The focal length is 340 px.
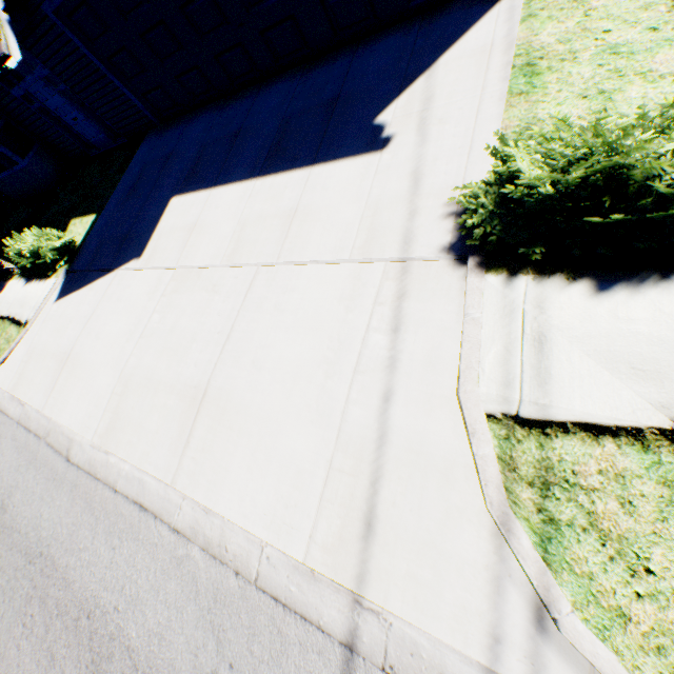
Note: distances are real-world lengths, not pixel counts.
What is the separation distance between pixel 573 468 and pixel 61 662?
5912 millimetres

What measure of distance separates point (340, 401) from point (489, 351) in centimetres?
153

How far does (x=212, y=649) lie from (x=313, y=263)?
4296mm

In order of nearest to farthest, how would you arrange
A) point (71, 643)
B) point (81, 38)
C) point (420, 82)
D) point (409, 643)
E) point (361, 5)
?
point (409, 643), point (71, 643), point (420, 82), point (361, 5), point (81, 38)

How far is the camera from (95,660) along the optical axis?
3.75m

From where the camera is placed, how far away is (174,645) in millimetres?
3381

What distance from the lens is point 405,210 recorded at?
4.24 m

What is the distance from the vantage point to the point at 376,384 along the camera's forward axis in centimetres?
343

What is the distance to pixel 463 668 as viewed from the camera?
7.68 ft

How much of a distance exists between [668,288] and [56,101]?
15.0 meters

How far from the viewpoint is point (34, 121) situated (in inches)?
444

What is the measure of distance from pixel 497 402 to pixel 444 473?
0.74m

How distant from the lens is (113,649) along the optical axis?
370 cm

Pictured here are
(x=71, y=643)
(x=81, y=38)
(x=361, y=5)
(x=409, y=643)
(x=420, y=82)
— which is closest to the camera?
(x=409, y=643)

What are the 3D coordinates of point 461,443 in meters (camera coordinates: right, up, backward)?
(1.06, -0.91, -2.86)

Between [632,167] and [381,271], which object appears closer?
[632,167]

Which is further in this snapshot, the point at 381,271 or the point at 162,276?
the point at 162,276

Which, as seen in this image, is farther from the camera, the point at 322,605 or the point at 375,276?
the point at 375,276

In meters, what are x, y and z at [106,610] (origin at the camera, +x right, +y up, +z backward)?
(-2.69, -3.20, -3.94)

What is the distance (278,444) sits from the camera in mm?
3713

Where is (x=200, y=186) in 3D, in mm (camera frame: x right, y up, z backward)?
(-2887, 3176, -7133)

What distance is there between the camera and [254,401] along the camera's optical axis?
13.4ft

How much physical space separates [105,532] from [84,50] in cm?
1074
